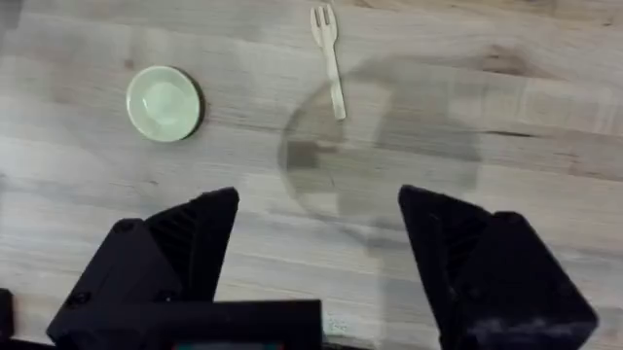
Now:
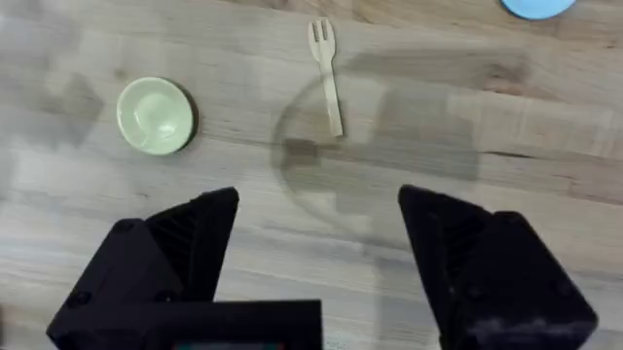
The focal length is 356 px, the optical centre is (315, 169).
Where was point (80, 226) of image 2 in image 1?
[91, 214]
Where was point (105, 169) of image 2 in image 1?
[115, 158]
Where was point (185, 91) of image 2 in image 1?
[192, 79]
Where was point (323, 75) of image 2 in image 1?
[326, 60]
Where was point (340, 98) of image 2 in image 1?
[342, 82]
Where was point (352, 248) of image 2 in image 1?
[358, 231]
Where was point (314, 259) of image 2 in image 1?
[321, 242]
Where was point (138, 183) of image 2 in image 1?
[147, 170]
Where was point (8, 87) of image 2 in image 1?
[20, 79]
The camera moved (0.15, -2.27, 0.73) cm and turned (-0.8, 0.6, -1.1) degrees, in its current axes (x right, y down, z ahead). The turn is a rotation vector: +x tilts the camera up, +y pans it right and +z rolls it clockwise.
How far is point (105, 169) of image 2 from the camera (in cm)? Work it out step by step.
Match in image 1: (115, 158)
Lens distortion: small
With the camera's turn undone = (115, 158) rotated by (0.8, -0.6, 1.1) degrees = (110, 149)
Shift in y = 149 − 169 = -20 px
Pixels from centre = 149 − 169 = -20 px
Depth = (focal length × move down − pixels from centre × move ahead) ÷ shift = (356 × (-2.27) − (-20) × 0.73) ÷ (-20) = (-808.12 − (-14.6)) ÷ (-20) = -793.52 ÷ (-20) = 39.7 cm
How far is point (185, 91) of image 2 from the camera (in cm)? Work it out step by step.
Match in image 1: (192, 79)
Lens distortion: small
With the camera's turn undone = (192, 79) rotated by (0.8, -0.6, 1.1) degrees = (189, 71)
Shift in y = 71 − 91 = -20 px
Pixels from centre = 71 − 169 = -98 px
Depth = (focal length × move down − pixels from centre × move ahead) ÷ shift = (356 × (-2.27) − (-98) × 0.73) ÷ (-20) = (-808.12 − (-71.54)) ÷ (-20) = -736.58 ÷ (-20) = 36.8 cm
